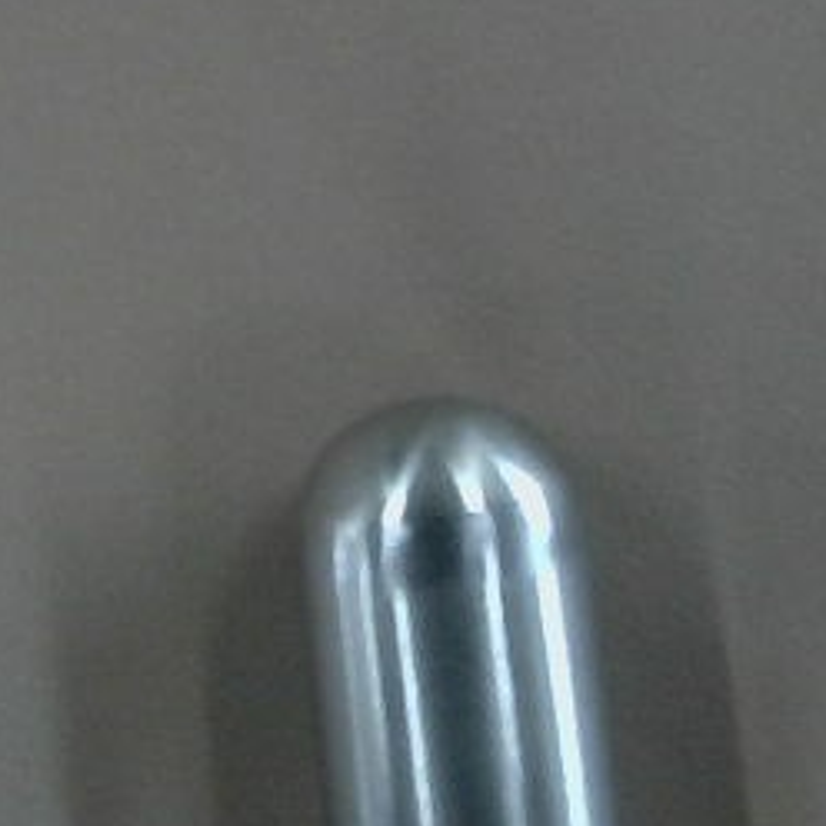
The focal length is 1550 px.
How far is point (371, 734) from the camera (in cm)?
13.5
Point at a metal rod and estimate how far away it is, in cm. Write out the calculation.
Position in the image: (444, 531)
Opposite edges: (324, 721), (599, 689)
Size in the image = √((599 − 324)² + (721 − 689)²) = 277 px
Real size ≈ 2.5 cm
Distance = focal length × real size / size in the image = 1550 × 2.5 / 277 = 14.0 cm
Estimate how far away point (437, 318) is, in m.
0.147
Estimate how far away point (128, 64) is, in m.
0.146
